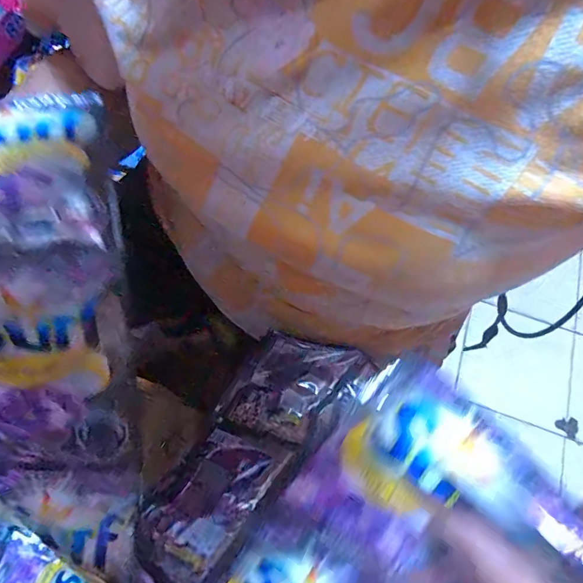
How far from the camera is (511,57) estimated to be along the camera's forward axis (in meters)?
0.151

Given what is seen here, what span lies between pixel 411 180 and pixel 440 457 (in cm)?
10.8

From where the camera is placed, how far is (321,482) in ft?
0.624

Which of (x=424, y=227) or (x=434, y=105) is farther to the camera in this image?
(x=424, y=227)

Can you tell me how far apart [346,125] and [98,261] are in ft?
0.420

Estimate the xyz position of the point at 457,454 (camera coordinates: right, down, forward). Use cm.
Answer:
(5.9, 5.7, 16.3)

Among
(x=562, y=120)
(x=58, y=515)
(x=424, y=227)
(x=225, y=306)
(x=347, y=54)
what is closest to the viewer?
(x=562, y=120)

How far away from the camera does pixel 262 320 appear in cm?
40.3

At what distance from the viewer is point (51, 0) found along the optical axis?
0.265m

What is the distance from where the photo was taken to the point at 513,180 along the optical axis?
0.166m

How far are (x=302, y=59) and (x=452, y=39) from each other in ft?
0.201

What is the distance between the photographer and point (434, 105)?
0.558 ft

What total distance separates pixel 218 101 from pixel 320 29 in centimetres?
5.8

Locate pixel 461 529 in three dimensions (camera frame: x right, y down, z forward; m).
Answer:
(0.062, 0.086, 0.169)

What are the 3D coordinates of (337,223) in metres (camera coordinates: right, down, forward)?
(0.022, -0.033, 0.208)

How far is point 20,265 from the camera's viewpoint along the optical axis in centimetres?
18.1

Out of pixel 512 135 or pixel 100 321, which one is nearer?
pixel 512 135

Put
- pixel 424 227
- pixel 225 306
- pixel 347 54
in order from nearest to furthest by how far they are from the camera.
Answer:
1. pixel 347 54
2. pixel 424 227
3. pixel 225 306

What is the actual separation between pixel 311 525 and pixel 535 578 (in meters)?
0.088

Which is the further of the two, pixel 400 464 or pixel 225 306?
pixel 225 306

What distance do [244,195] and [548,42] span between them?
0.458 ft

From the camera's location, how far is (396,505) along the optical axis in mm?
180

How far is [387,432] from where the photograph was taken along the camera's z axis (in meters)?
0.173
